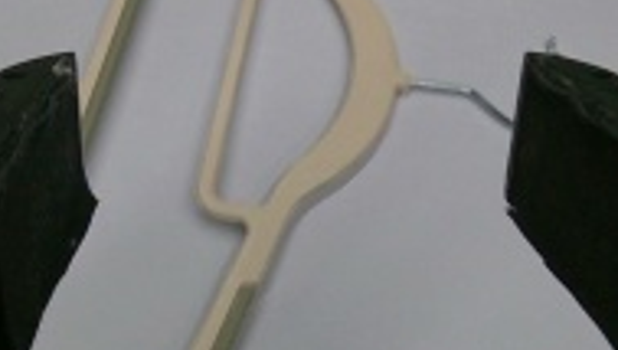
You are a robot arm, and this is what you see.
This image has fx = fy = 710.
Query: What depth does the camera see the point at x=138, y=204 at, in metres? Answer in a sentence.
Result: The point at x=138, y=204 has a depth from the camera of 0.27 metres.
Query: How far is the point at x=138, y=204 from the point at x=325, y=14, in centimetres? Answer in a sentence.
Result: A straight line from the point at x=138, y=204 to the point at x=325, y=14 would be 13 centimetres long.
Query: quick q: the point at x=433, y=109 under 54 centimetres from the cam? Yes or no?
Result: Yes
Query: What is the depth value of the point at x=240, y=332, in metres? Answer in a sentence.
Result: The range from the camera to the point at x=240, y=332 is 0.25 metres.
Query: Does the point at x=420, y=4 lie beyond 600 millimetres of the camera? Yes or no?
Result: No
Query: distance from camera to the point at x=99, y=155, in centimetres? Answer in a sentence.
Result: From where the picture was taken, the point at x=99, y=155 is about 28 centimetres away.
